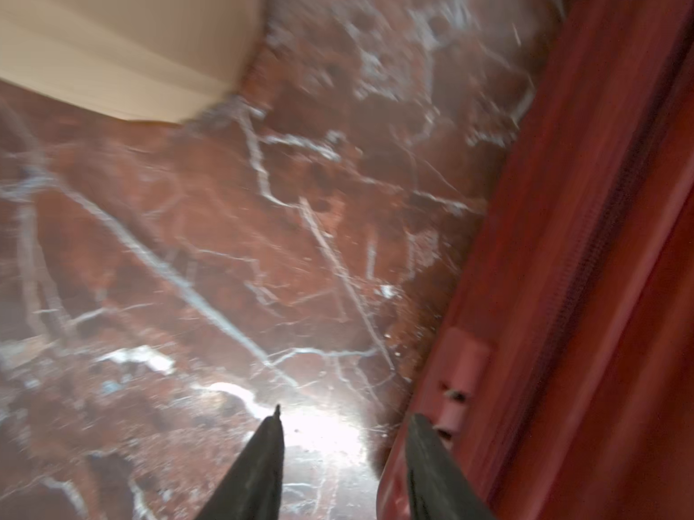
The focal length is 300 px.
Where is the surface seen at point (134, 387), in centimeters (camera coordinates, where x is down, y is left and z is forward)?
(9.0, 15.9, 22.4)

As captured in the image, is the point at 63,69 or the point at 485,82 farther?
the point at 485,82

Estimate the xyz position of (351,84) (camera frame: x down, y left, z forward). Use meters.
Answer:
(-0.121, -0.003, 0.222)

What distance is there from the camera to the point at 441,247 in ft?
0.76

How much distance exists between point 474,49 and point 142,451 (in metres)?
0.38

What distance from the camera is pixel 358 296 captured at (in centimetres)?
23.1

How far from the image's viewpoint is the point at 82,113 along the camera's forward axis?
0.21 metres

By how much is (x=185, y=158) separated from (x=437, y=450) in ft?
0.75

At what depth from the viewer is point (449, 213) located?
0.23 meters

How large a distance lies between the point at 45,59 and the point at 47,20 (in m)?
0.02

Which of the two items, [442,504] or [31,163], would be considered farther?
[31,163]

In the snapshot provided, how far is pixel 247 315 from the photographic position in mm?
226

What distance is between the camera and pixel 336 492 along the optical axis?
0.24 meters

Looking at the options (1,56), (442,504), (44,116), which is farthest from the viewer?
(44,116)

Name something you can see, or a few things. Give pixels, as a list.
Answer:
- track (599, 235)

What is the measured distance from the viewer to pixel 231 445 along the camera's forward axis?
0.757 ft

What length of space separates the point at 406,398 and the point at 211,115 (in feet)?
0.81

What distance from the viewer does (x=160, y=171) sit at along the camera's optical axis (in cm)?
21.7
